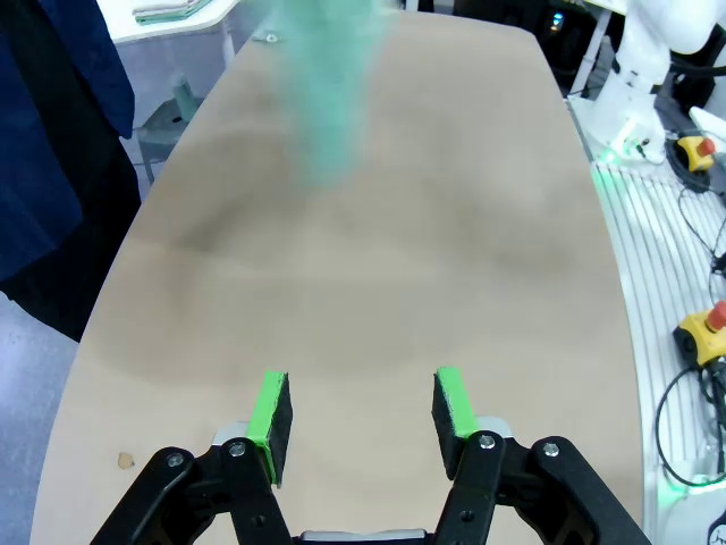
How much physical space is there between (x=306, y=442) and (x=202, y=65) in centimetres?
263.6

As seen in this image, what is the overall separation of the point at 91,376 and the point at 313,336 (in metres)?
0.242

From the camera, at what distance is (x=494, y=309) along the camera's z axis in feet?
1.324

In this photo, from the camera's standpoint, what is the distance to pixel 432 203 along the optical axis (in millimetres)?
475

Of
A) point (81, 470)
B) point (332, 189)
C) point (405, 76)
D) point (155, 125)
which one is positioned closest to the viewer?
point (81, 470)

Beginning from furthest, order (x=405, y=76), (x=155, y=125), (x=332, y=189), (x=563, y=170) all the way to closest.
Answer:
(x=155, y=125) > (x=405, y=76) > (x=563, y=170) > (x=332, y=189)

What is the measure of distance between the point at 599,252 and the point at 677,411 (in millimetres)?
300

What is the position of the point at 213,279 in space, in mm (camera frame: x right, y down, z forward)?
(-156, 0, 417)

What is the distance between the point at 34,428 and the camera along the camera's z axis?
1113mm

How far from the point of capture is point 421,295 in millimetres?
411

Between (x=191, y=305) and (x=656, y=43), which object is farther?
(x=656, y=43)

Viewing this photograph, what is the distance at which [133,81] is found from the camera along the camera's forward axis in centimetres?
221.9

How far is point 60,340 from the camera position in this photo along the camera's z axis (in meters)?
1.304

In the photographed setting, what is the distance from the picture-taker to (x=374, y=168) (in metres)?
0.503

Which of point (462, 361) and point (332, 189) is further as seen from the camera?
point (332, 189)

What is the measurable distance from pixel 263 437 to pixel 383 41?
30.32 inches

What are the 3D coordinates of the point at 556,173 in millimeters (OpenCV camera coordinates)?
(269, -147, 512)

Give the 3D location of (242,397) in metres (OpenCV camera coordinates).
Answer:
(-0.109, 0.107, 0.354)

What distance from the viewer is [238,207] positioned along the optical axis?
471 mm

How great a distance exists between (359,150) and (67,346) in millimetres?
1432

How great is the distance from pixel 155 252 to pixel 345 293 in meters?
0.228

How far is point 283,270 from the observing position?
425mm

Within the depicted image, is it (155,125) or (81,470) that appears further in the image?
(155,125)
